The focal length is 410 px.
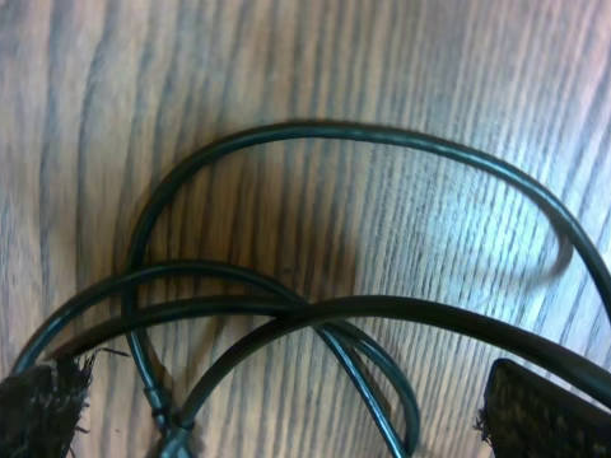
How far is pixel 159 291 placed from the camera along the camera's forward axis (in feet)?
0.408

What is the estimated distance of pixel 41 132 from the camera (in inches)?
4.24

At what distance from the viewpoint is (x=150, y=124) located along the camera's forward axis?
0.362 ft

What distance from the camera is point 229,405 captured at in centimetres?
13.9

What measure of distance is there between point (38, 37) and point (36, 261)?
6.2 cm

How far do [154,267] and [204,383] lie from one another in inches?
1.67

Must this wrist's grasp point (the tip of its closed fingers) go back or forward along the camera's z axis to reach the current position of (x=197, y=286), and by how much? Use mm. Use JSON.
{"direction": "forward", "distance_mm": 30}

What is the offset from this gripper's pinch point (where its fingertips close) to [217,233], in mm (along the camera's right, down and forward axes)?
(-22, -33, 26)

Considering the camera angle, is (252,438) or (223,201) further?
(252,438)

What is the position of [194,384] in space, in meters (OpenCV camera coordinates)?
(-0.037, 0.052, 0.135)

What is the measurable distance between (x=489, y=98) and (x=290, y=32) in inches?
2.33

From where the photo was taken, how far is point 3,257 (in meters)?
0.116

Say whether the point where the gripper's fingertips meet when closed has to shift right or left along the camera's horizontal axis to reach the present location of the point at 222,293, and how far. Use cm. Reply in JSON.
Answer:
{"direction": "left", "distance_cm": 2.2}

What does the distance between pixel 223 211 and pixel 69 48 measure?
58 millimetres

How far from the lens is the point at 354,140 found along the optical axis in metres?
0.118

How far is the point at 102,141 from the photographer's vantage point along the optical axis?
0.110 metres

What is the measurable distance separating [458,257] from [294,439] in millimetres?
85

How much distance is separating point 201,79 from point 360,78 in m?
0.043

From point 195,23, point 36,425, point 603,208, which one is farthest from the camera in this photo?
point 603,208

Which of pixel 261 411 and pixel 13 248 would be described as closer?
pixel 13 248

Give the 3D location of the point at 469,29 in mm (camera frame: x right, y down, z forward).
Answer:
(44, -54, 113)

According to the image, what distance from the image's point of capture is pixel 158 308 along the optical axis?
4.88 inches

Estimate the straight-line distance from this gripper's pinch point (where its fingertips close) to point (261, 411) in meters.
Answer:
0.055

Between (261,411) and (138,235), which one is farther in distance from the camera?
(261,411)

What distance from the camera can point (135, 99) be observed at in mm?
108

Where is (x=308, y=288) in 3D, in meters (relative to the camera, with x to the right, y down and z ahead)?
(0.001, 0.018, 0.130)

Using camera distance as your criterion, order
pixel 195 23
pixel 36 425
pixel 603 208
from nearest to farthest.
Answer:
1. pixel 36 425
2. pixel 195 23
3. pixel 603 208
